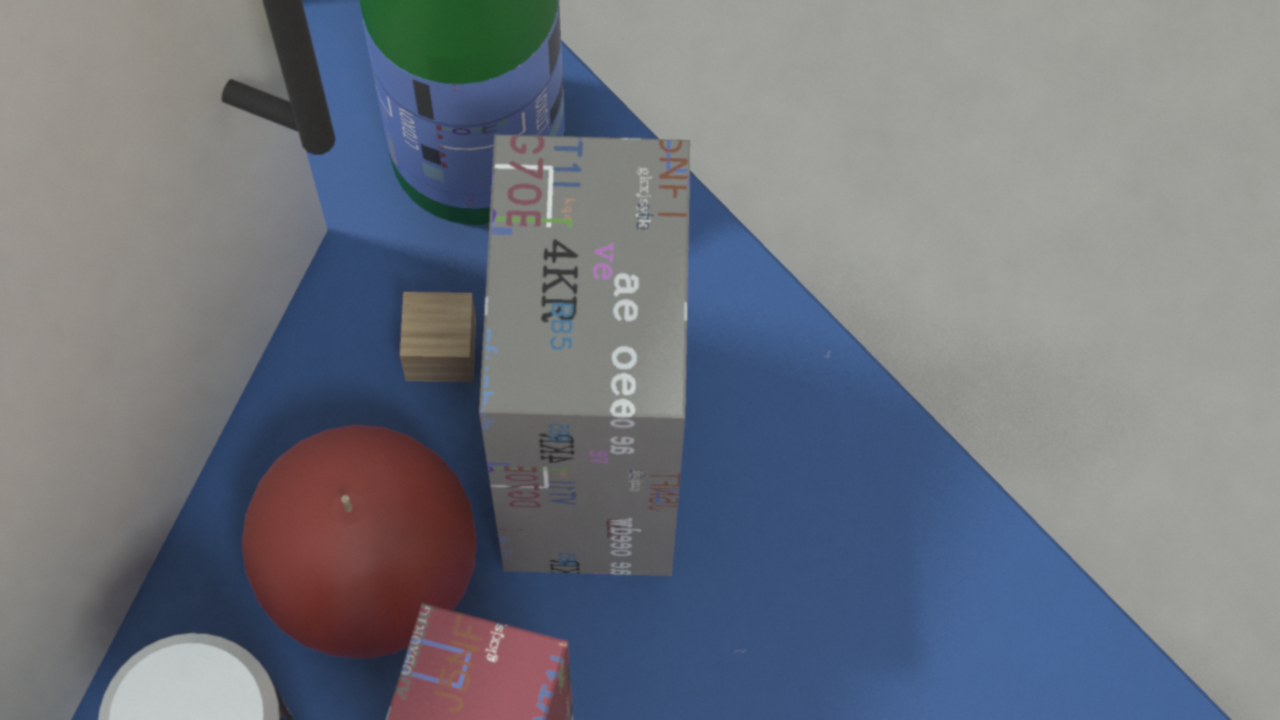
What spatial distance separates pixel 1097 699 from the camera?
0.818 m

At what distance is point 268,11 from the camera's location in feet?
2.109

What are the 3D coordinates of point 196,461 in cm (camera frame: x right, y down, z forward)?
(-16.0, 3.7, 83.2)

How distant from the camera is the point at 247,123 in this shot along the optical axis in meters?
0.748

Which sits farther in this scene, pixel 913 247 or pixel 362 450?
pixel 913 247

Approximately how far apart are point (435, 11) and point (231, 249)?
10.8cm

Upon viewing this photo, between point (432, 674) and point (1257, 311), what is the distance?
1131 mm

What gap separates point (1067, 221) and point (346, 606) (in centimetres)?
100.2

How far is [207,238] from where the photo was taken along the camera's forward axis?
753mm

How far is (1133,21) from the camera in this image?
1.723 metres

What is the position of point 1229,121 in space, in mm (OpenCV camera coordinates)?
(431, -174, 1693)

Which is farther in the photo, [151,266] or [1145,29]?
[1145,29]

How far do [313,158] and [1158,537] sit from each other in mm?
857

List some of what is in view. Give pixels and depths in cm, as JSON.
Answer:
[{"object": "block", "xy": [438, 336], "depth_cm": 83.9}]

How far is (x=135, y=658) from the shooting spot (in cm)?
68.5

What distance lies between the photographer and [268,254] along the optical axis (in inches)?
32.31

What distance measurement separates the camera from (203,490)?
84.3cm

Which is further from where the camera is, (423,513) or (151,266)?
(423,513)
